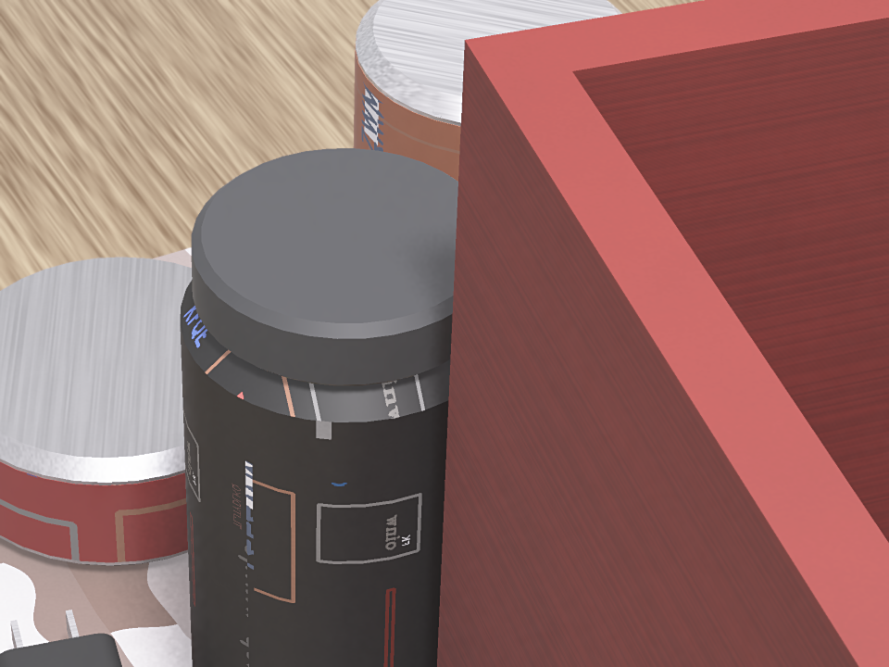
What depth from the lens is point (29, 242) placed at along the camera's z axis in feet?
5.88

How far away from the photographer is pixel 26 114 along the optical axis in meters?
1.90

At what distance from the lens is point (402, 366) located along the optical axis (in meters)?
0.52

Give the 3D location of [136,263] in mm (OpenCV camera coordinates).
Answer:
(-79, -18, 712)

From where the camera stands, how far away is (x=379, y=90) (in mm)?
630

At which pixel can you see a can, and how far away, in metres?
(93, 412), 0.666 metres

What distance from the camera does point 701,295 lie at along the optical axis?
410mm

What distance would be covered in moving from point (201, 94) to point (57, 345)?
1254 mm

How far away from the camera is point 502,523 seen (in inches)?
19.39

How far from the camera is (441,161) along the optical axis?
629 mm

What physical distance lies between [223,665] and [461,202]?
140 millimetres

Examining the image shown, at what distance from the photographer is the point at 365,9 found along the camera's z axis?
6.616ft

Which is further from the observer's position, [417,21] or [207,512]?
[417,21]

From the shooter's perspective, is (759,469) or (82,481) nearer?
(759,469)

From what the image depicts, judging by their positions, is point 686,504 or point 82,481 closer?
point 686,504

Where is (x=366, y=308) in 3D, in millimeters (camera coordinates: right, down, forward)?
(-14, -5, 513)

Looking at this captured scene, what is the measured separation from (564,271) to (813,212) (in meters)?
0.08

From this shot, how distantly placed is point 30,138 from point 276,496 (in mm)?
1378
